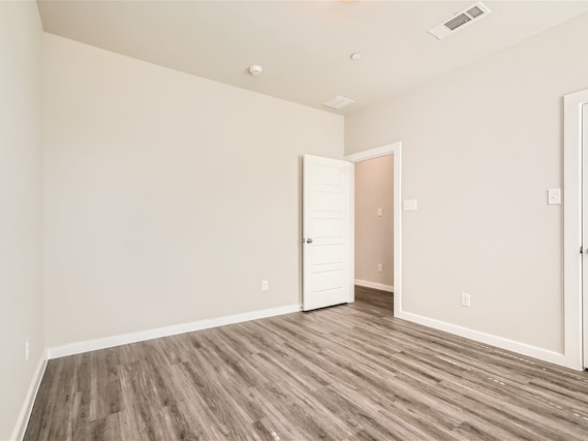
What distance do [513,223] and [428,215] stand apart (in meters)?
0.88

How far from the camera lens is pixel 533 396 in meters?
2.04

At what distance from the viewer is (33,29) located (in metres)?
2.35

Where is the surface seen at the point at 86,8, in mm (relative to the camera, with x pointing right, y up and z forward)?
(-1657, 1693, 2426)

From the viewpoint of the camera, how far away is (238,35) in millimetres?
2757

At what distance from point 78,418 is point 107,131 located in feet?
8.01

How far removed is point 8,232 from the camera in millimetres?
1621

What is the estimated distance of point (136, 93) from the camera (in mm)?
3162

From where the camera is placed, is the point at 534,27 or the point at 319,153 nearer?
the point at 534,27

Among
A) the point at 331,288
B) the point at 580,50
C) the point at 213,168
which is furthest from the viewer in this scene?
the point at 331,288

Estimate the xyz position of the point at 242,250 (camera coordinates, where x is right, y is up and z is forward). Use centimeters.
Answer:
(-65, -38, 380)

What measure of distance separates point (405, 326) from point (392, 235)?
2.13 metres

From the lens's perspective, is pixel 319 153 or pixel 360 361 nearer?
pixel 360 361

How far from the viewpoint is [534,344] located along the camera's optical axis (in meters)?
2.65

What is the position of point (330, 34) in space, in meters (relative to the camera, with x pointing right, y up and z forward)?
(0.33, 1.69, 2.71)

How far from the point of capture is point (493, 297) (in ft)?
9.65

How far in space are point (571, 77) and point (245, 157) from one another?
3.28 meters

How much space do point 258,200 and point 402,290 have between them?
2.18m

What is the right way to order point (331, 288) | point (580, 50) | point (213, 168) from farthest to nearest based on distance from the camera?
1. point (331, 288)
2. point (213, 168)
3. point (580, 50)

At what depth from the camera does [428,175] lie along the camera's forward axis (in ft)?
11.6

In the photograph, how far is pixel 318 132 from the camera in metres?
4.53

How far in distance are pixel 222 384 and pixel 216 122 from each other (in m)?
2.81
